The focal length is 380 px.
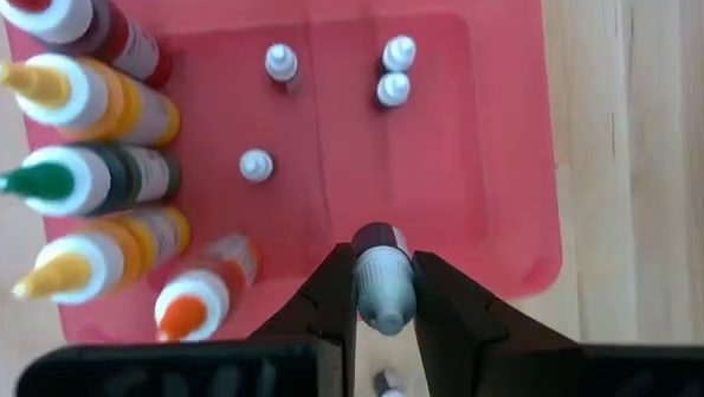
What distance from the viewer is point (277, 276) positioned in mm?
254

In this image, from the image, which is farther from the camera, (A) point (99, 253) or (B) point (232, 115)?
(B) point (232, 115)

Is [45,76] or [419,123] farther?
[419,123]

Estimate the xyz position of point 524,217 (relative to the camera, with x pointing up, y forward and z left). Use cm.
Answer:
(-1.3, 26.7, -12.1)

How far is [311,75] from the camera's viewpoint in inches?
9.72

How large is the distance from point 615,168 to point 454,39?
0.150 metres

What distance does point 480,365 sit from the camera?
0.050m

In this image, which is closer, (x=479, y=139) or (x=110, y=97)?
(x=110, y=97)

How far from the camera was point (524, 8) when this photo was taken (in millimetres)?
259

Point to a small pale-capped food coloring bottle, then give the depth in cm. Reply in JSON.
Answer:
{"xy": [383, 281], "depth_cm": 8.2}

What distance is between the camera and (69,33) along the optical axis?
0.151m

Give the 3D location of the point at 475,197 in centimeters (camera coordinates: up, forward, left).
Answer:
(0.1, 26.5, -8.5)

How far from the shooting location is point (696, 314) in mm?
291

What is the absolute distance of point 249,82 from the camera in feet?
0.798

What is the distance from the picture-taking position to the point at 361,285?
0.079 meters

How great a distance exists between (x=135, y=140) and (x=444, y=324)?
0.188m

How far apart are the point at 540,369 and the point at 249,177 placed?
18.9cm

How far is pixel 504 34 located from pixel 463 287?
0.236 metres
